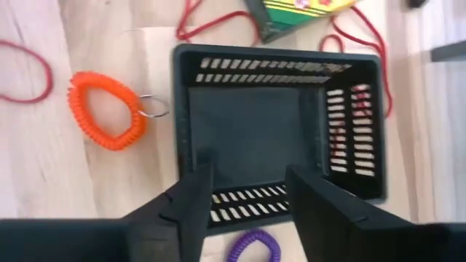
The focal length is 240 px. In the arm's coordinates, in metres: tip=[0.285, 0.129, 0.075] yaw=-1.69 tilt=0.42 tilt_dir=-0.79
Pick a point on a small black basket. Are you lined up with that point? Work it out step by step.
Small black basket: pixel (277, 54)
Where the gripper would land: (215, 151)
Gap right in the picture ≈ 0.027 m
Gap up in the picture ≈ 0.066 m
Picture right, in the arm's axes = (cos(yaw), sin(yaw)) = (cos(-1.69), sin(-1.69)) = (-0.119, -0.993)
Picture up, in the arm's axes = (-sin(yaw), cos(yaw)) = (0.993, -0.119)
Move = gap right * picture right + gap up * picture up = 0.027 * (-0.119, -0.993) + 0.066 * (0.993, -0.119) = (0.062, -0.035) m
Goal = tip + move = (0.285, 0.129) + (0.062, -0.035) = (0.347, 0.094) m
Distance to move = sqrt(0.062^2 + (-0.035)^2) = 0.071 m
Lined up (within 0.02 m)? 0.071 >= 0.02, so no
